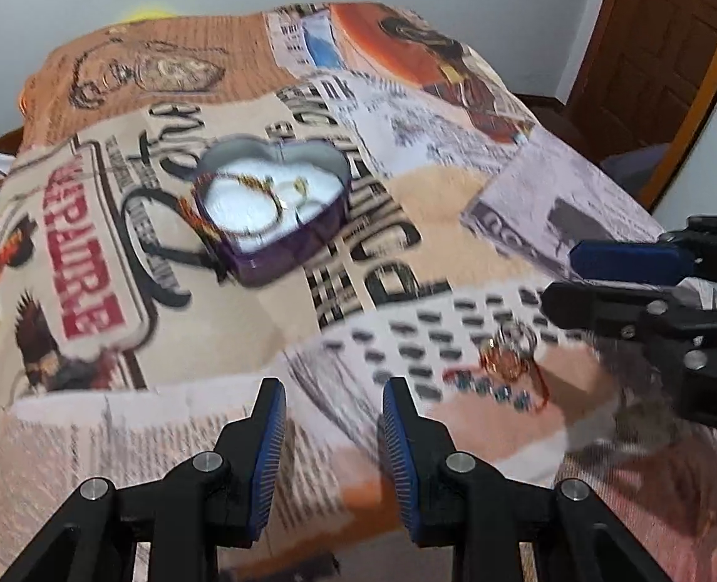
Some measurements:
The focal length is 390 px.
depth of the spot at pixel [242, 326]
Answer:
0.21 m.
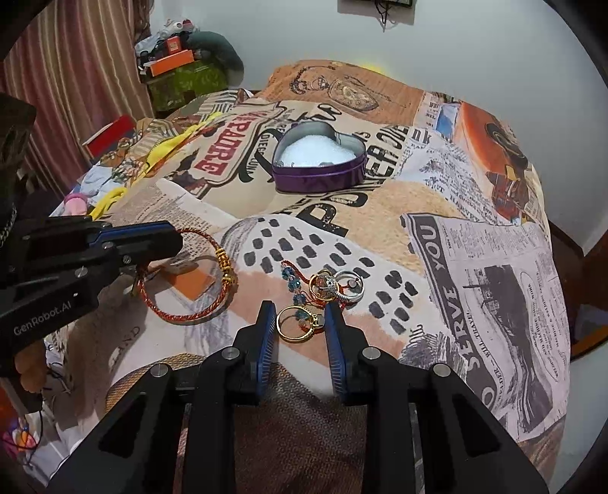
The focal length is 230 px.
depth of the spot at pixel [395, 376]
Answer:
0.06 m.
